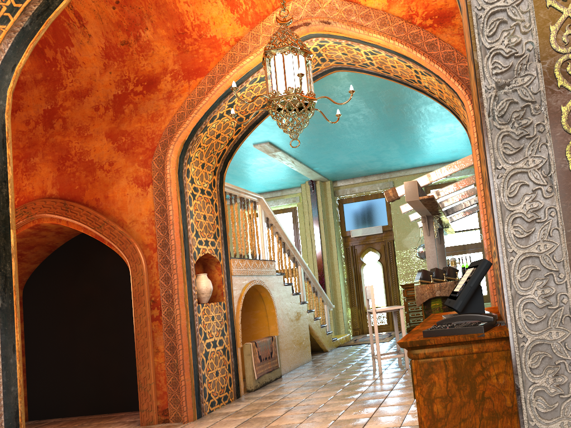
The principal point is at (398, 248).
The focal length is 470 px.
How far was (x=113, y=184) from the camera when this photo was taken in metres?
5.91

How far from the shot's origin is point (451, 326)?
2078 millimetres

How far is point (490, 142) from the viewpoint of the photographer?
1880 millimetres

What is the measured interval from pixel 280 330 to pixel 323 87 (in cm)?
409

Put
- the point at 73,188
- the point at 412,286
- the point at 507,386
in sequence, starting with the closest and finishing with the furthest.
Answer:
1. the point at 507,386
2. the point at 73,188
3. the point at 412,286

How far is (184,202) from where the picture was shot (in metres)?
5.91

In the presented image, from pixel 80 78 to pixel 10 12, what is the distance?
113 inches

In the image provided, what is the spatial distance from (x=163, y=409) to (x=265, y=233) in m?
3.43

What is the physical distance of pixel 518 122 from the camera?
6.13ft

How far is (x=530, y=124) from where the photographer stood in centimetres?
186

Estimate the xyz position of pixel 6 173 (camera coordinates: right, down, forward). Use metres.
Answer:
(-3.05, -0.58, 3.67)

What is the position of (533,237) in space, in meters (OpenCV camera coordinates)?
(0.52, -0.04, 1.84)

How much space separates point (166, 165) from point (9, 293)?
99.1 inches

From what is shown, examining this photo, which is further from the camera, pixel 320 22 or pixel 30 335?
pixel 30 335

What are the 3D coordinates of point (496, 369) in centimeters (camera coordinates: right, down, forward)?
(42, 51, 200)

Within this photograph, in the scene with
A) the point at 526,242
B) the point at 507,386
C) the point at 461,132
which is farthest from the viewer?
the point at 461,132

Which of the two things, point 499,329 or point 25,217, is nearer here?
point 499,329

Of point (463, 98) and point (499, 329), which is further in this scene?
point (463, 98)

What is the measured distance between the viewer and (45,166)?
20.0ft

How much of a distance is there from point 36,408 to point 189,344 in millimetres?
3175

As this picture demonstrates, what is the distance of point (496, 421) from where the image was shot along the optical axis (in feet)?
6.51

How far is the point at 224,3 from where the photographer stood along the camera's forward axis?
5523mm

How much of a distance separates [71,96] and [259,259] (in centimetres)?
333
